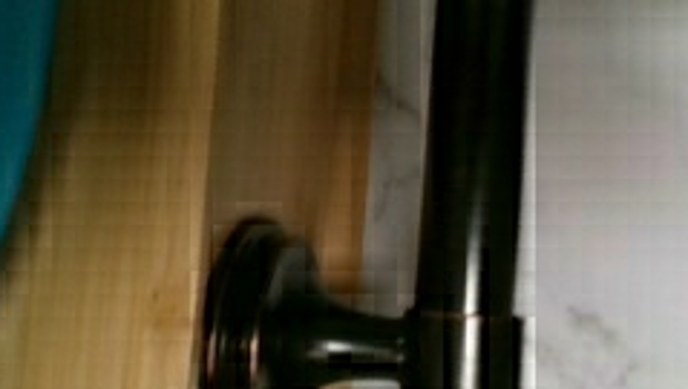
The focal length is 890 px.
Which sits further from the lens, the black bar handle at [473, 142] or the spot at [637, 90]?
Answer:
The farther one is the spot at [637, 90].
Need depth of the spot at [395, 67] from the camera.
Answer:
Looks like 27 centimetres.
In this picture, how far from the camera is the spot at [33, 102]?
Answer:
About 13 centimetres from the camera.
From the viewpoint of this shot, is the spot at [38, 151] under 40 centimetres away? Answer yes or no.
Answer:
yes
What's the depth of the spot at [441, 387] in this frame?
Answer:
18 centimetres from the camera.
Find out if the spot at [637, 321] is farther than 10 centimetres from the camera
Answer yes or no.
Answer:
yes
